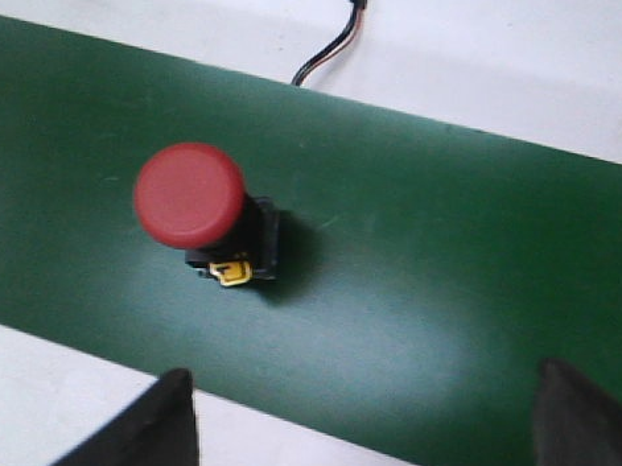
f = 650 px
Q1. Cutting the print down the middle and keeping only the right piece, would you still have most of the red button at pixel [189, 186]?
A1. no

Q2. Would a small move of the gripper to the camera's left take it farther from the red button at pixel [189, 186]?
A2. no

